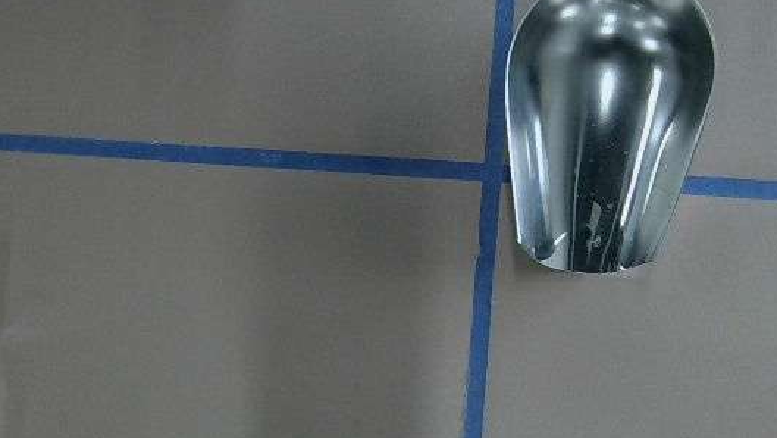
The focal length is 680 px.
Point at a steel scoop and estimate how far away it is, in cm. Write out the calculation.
Location: (610, 147)
Endpoints: (507, 70), (714, 70)
Span in pixels = 714 - 507 = 207 px
Actual span ≈ 9.5 cm
Depth = focal length · actual span / span in pixels = 680 · 9.5 / 207 = 31.2 cm
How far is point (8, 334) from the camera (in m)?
0.381
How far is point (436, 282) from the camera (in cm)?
36.3
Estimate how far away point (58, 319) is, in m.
0.379
